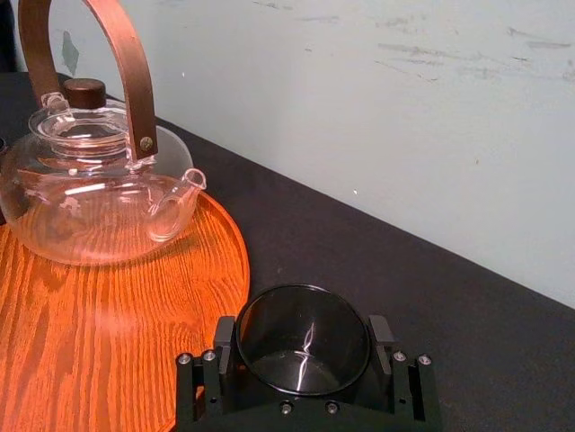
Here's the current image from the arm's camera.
How far into the scene is the spot at x=334, y=107, counting from the camera?
[A] 0.371 m [B] 0.594 m [C] 0.231 m
A

How far is the spot at x=515, y=388 located from the spot at x=277, y=324?
[A] 0.355 m [B] 0.164 m
B

I'm wondering how far the spot at x=411, y=90 is from the spot at x=516, y=148.
[A] 0.101 m [B] 0.056 m
A

Which sits in front relative to the camera, the spot at x=277, y=324 or the spot at x=245, y=203?
[A] the spot at x=277, y=324 [B] the spot at x=245, y=203
A

Which object lies further away from the lens, the spot at x=314, y=101 or the spot at x=515, y=388?
[A] the spot at x=515, y=388 [B] the spot at x=314, y=101
B

